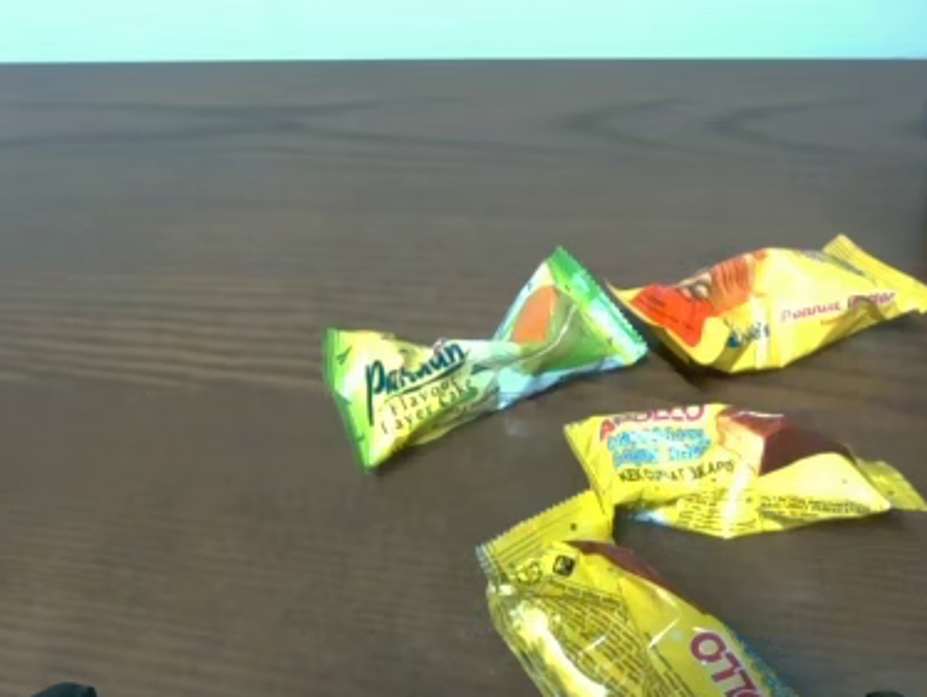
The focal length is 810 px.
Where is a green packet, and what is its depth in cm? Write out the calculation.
Position in the image: (410, 388)
Edge pixels: (338, 404), (609, 295)
Span in the image = √((609 − 338)² + (404 − 295)²) = 292 px
Physical span ≈ 11.4 cm
Distance = focal length × physical span ÷ span in the image = 810 × 11.4 ÷ 292 = 31.6 cm
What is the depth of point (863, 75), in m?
0.51
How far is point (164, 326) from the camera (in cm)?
37.5
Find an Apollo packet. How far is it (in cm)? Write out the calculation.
Position in the image: (774, 301)
Edge pixels: (763, 249), (793, 359)
Span in the image = √((793 − 763)² + (359 − 249)²) = 114 px
Physical span ≈ 4.5 cm
Distance = focal length × physical span ÷ span in the image = 810 × 4.5 ÷ 114 = 32.0 cm
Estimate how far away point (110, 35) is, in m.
0.61
